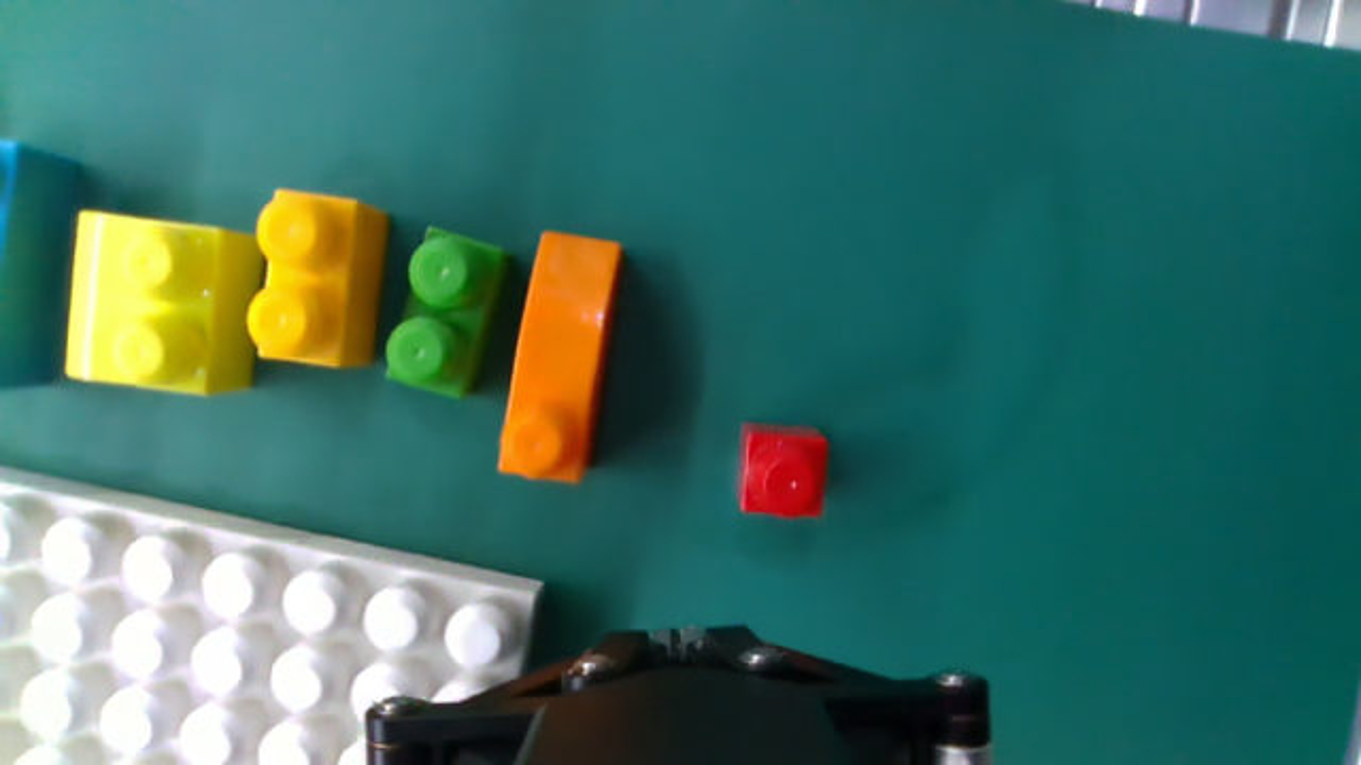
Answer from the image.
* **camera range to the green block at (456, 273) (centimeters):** 36.1
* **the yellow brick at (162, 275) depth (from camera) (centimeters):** 34.3
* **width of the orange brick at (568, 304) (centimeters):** 3.3
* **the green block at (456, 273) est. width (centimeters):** 3.1
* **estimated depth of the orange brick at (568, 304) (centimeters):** 36.9
